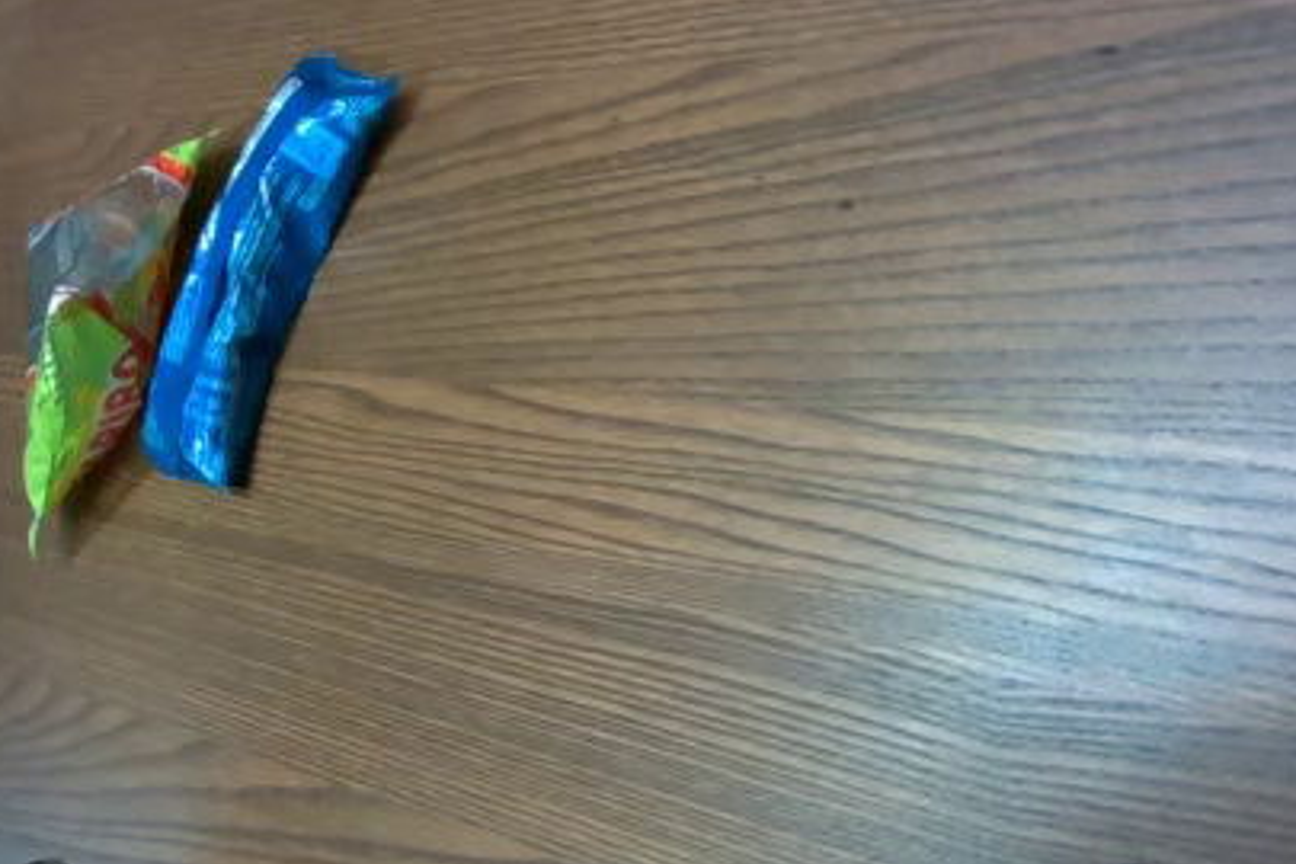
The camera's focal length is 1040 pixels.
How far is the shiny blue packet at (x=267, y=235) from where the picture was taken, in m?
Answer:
Approximately 0.424 metres.
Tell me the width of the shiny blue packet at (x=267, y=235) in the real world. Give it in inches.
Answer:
About 1.9 inches, judging by the image.
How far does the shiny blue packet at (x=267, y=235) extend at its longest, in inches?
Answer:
About 7.3 inches, I think.
